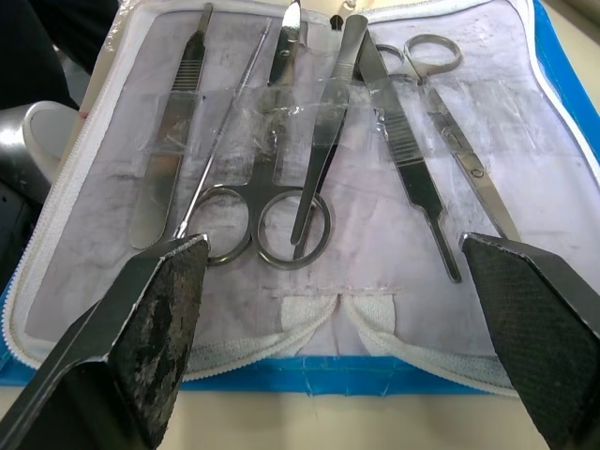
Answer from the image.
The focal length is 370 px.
[request] Can you tell how far the surface at (217, 388) is from the camera in inches? Roughly is fine. Format: JSON
[reply] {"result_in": 3}
[request] What depth does the camera see the surface at (255, 26) at in inches? Roughly is fine. Format: JSON
[reply] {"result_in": 6}
[request] Along the viewing direction, how far away is the surface at (373, 78) in inches? Roughly is fine. Format: JSON
[reply] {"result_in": 5}
[request] How far off is the surface at (159, 199) from whoever took this picture in inches? Roughly is fine. Format: JSON
[reply] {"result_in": 4}
[request] Depth estimate for the surface at (260, 219), please. Report lengths in inches. Roughly is fine. Format: JSON
[reply] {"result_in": 4}
[request] Between the surface at (159, 199) and the surface at (373, 78), what's the distance in inches? Roughly is fine. Format: JSON
[reply] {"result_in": 3}
[request] depth of the surface at (253, 400)
Report lengths in inches. Roughly is fine. Format: JSON
[reply] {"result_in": 3}
[request] Work out how far the surface at (219, 347) is from the camera's viewpoint. Report lengths in inches. Roughly is fine. Format: JSON
[reply] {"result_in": 4}
